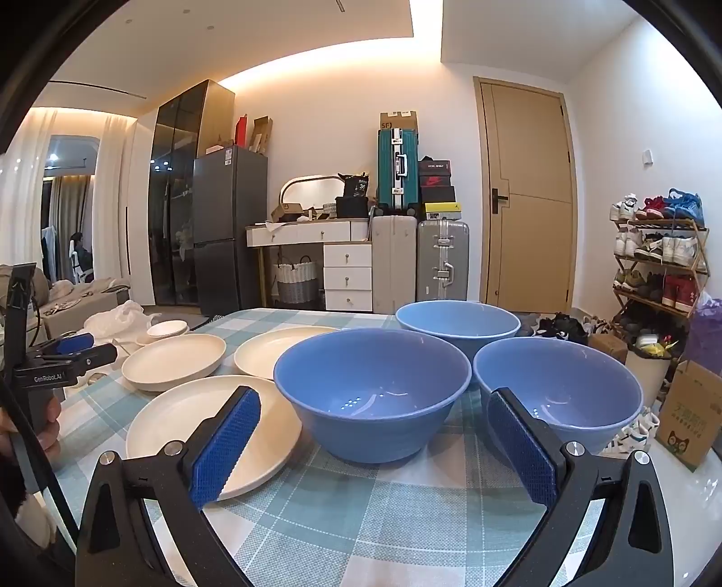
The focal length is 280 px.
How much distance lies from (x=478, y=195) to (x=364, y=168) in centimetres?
109.5

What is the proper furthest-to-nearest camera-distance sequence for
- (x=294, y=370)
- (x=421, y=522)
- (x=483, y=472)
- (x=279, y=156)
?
(x=279, y=156), (x=294, y=370), (x=483, y=472), (x=421, y=522)

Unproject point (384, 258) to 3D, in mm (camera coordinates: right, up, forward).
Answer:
(84, 395, 2069)

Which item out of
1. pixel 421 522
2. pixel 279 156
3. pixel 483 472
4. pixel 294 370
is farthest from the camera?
pixel 279 156

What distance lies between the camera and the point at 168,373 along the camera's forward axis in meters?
0.383

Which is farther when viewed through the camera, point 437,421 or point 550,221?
point 550,221

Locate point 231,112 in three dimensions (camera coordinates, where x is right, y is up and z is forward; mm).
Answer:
(-1693, 2362, 2342)

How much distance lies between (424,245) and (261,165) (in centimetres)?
186.5

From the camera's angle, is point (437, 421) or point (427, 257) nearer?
point (437, 421)

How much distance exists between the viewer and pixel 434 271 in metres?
2.006

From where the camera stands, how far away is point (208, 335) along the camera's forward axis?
0.509 metres

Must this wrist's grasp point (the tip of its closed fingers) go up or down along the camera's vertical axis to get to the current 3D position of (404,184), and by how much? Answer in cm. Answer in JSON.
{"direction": "up", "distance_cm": 101.1}

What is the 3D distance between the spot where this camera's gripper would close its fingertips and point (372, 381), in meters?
0.211

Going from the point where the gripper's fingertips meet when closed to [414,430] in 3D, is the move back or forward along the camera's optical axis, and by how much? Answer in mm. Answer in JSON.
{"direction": "forward", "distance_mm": 66}

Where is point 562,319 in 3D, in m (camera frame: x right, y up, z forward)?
(1.402, -0.067, 1.712)

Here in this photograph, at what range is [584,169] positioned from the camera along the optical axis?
6.584ft

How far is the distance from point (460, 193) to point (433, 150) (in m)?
0.485

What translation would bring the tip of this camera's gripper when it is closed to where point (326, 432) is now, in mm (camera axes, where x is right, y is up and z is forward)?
(-38, -58, 69)

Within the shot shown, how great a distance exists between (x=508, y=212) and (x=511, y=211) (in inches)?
1.14

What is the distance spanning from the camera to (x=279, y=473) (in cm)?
21.9

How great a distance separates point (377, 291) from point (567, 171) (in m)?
2.344

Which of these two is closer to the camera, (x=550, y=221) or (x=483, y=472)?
(x=483, y=472)

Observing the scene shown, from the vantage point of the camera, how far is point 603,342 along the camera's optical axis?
1196 millimetres

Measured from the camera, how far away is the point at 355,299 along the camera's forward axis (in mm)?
2217

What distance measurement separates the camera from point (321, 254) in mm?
2418

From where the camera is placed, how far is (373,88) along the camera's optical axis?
2.096 meters

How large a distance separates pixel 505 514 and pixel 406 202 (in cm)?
209.3
